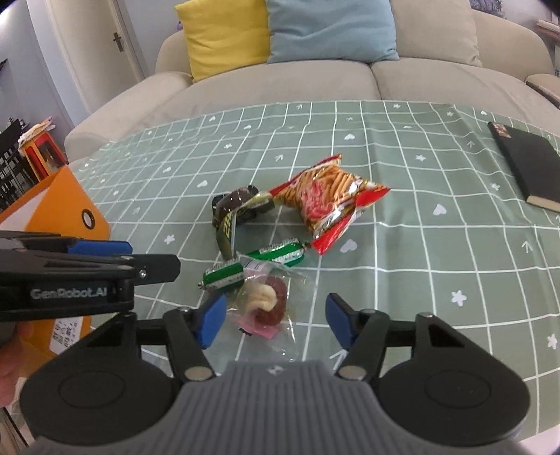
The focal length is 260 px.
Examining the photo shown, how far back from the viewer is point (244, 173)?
32.9cm

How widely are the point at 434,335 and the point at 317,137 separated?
0.338 metres

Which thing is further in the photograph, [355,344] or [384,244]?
[384,244]

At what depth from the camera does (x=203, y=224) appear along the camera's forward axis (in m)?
0.278

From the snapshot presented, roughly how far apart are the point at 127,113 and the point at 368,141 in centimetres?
80.1

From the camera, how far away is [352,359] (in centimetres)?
6.2

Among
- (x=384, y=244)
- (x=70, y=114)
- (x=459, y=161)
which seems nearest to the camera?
(x=384, y=244)

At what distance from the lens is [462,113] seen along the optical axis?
34.4 cm

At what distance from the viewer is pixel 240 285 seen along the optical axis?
0.657ft

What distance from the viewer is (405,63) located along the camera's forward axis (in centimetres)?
56.6

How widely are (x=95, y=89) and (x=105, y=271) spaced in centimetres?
268.2

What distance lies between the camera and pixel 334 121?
15.36 inches

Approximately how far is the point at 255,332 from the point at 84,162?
734mm

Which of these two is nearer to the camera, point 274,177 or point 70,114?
point 274,177

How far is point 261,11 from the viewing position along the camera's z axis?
68.7cm

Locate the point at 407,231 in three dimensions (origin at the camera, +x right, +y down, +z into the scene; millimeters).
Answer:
(118, -4, 215)

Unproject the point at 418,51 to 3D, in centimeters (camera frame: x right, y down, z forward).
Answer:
(47.1, -61.3, 61.9)

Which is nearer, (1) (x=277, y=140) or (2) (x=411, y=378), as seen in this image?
(2) (x=411, y=378)

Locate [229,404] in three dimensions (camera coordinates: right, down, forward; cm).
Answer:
(-1.0, 3.4, 4.5)

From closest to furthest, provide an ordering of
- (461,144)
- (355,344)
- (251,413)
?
(251,413) → (355,344) → (461,144)

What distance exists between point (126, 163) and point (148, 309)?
39.0cm

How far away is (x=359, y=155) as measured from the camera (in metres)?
0.309

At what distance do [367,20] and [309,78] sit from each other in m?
0.351
